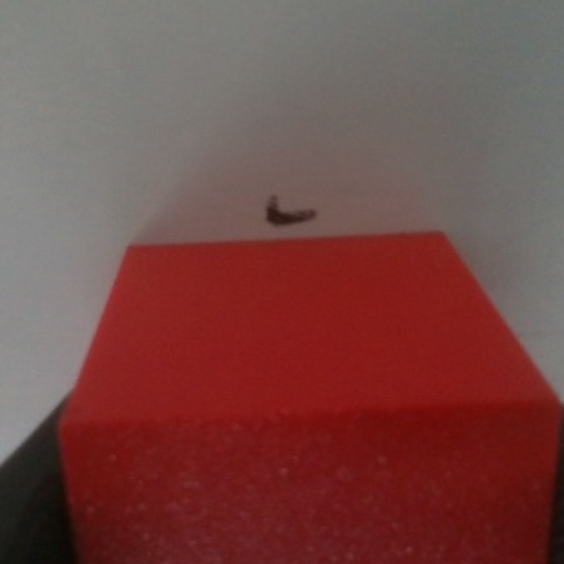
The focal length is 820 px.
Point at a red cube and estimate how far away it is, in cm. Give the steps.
Pixel: (312, 419)
Opposite edges: (69, 400), (555, 396)
Apparent size = sqrt((555 - 69)**2 + (400 - 396)**2) = 486 px
Actual size ~ 5.0 cm
Distance = focal length * actual size / apparent size = 820 * 5.0 / 486 = 8.4 cm
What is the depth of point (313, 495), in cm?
8.5
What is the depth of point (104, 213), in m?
0.114
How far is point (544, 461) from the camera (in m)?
0.089
